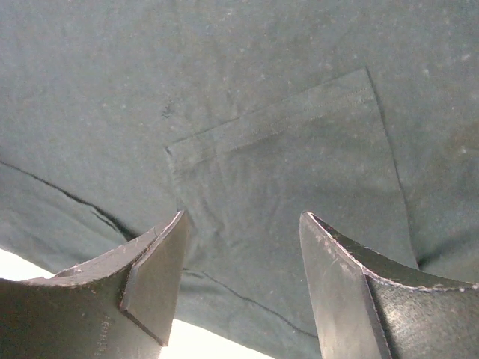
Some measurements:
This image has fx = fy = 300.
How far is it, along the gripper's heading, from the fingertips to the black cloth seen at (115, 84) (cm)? The black cloth seen at (115, 84) is 17.3 cm ahead.
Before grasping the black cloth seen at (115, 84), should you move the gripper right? no
